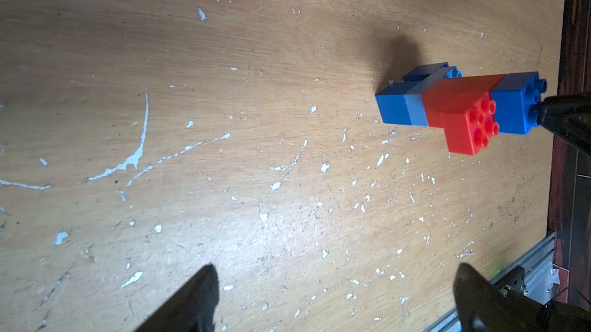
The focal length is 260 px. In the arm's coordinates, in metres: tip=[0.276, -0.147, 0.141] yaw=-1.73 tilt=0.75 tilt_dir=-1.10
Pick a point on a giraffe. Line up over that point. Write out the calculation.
Giraffe: at (457, 109)
Going straight down, the gripper lands at: (224, 190)
Error right in the image ≈ 0.132 m
Error up in the image ≈ 0.057 m
Image right, in the arm's axes = (cos(yaw), sin(yaw)) = (cos(-1.73), sin(-1.73)) = (-0.159, -0.987)
Image up, in the arm's axes = (-sin(yaw), cos(yaw)) = (0.987, -0.159)
Move = error right × image right + error up × image up = 0.132 × (-0.159, -0.987) + 0.057 × (0.987, -0.159) = (0.035, -0.139) m
Goal = tip + move = (0.276, -0.147) + (0.035, -0.139) = (0.311, -0.286) m
Length of the move = √(0.035² + (-0.139)²) = 0.143 m
Lined up before moving (within 0.02 m)? 0.143 ≥ 0.02, so no
